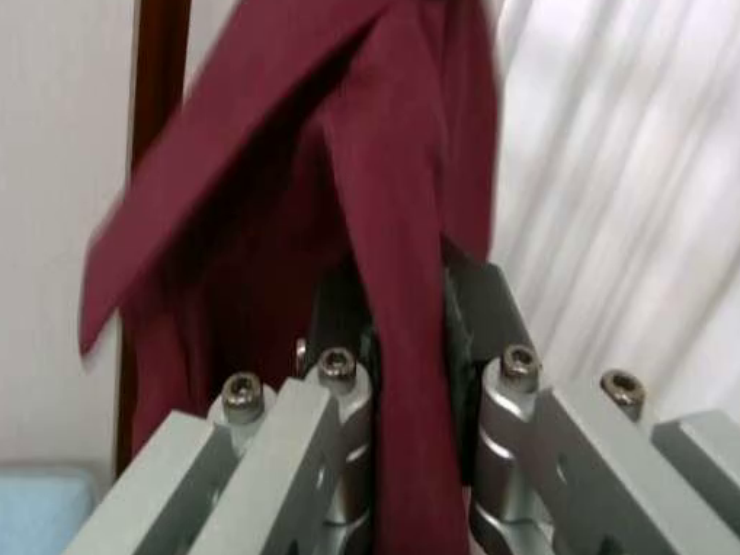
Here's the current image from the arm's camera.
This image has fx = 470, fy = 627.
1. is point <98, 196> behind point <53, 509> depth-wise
no
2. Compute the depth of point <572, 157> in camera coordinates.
51.4 centimeters
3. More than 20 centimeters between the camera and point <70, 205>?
yes
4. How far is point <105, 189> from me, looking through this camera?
46.9 centimeters
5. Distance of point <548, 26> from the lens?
51.9 centimeters
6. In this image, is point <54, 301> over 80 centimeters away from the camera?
no
